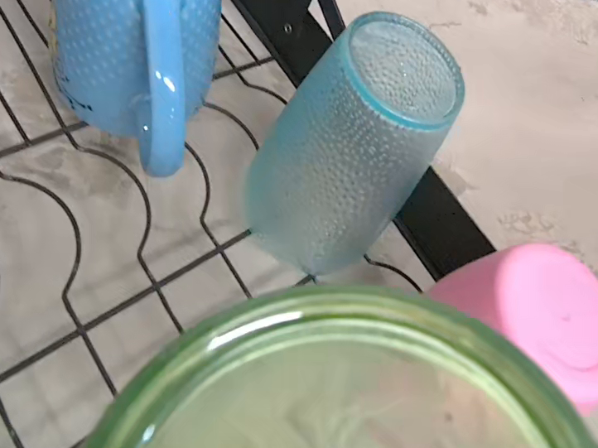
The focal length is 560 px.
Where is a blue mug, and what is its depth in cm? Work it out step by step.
Position in the image: (137, 1)
Edge pixels: (53, 2), (218, 32)
Size in pixels = √((218 - 53)² + (32 - 2)²) = 168 px
Real size ≈ 7.2 cm
Depth = focal length × real size / size in pixels = 560 × 7.2 / 168 = 24.0 cm
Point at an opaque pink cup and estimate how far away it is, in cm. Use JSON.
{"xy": [529, 287], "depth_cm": 21.0}
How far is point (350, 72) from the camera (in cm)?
21.9
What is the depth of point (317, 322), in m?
0.078
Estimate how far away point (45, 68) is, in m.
0.304
